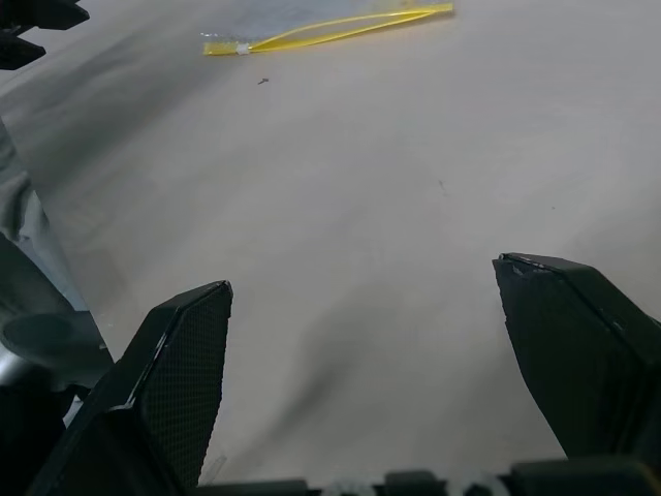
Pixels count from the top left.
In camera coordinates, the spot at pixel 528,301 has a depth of 8.4 cm.
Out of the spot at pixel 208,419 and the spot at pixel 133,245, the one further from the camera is the spot at pixel 133,245.
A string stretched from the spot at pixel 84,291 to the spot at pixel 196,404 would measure 15.6 cm.
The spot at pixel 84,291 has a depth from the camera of 19.9 cm.
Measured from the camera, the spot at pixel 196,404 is 7.5 cm away.
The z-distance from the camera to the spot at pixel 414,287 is 14.8 cm.
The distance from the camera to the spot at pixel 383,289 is 15.1 cm.
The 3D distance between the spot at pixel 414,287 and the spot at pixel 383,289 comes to 1.1 cm.
